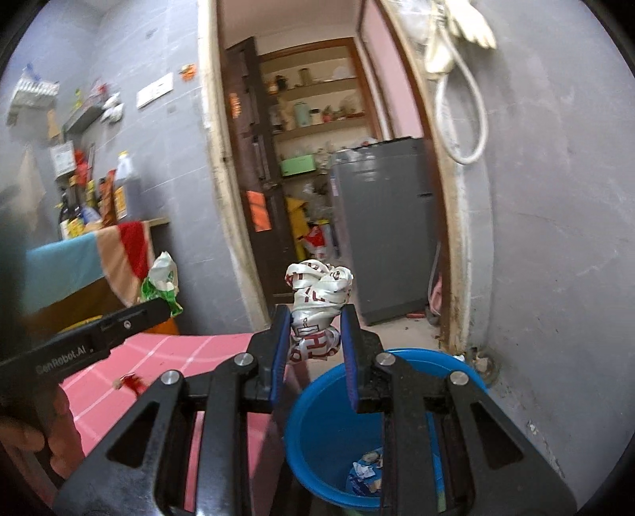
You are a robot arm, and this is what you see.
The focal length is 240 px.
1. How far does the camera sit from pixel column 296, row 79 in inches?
68.0
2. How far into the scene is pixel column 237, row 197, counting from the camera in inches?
29.6
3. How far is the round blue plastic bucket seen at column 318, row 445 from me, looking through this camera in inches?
11.8
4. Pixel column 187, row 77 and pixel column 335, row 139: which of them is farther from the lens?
pixel column 335, row 139
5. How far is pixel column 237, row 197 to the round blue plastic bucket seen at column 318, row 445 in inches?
28.0
